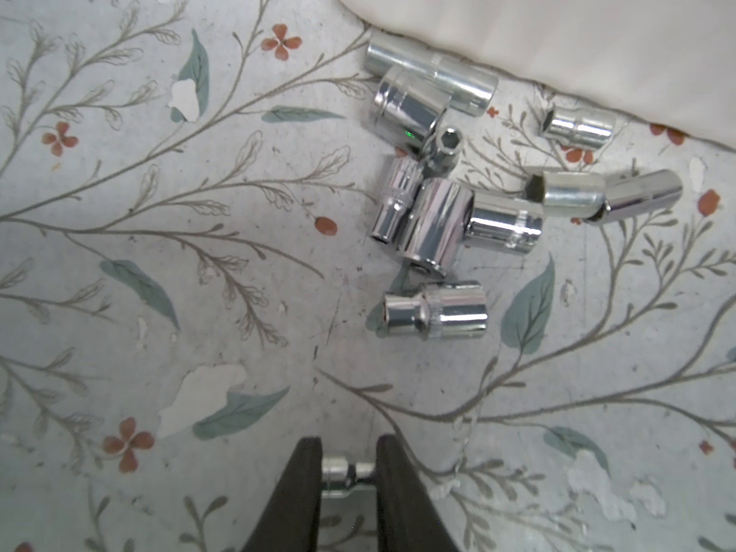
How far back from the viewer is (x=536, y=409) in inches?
4.03

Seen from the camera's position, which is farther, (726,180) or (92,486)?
(726,180)

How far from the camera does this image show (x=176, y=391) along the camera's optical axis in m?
0.100

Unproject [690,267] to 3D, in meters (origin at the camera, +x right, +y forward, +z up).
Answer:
(0.108, 0.111, 0.003)

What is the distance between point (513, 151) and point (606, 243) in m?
0.043

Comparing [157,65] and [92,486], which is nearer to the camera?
[92,486]

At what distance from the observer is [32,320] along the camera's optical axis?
10.2 cm

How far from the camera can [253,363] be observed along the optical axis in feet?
0.336

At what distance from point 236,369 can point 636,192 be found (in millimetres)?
143

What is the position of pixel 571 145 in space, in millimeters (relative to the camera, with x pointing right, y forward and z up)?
(71, 114, 43)

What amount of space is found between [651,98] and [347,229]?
0.349 ft

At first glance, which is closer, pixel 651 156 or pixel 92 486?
pixel 92 486

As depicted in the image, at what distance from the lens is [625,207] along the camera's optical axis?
0.109 m

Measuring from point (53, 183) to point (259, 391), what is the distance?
102 millimetres

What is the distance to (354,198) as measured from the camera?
0.367ft

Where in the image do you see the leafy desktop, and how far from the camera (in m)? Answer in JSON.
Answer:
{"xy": [121, 286], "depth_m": 0.105}

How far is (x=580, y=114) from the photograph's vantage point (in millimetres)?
112

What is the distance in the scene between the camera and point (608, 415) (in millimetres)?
103
